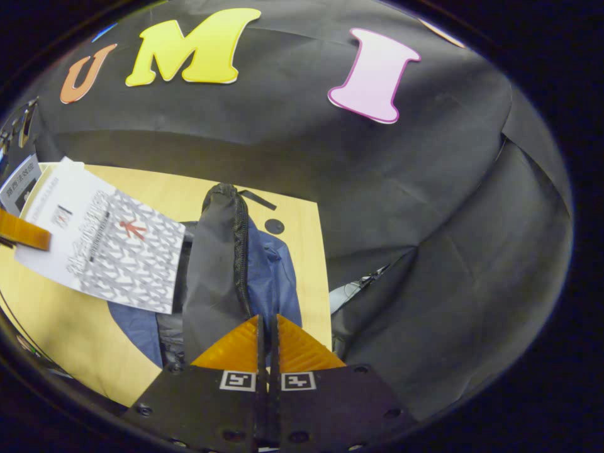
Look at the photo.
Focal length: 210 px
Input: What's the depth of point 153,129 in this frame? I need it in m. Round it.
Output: Point 153,129 sits about 0.42 m away.
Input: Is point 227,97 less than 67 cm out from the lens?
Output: yes
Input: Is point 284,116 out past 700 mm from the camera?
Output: no
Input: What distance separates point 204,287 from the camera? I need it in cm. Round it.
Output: I'd estimate 14 cm.
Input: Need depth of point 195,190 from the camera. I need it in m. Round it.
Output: Its depth is about 0.57 m.
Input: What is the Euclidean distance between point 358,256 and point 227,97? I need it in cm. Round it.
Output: Close to 80 cm.
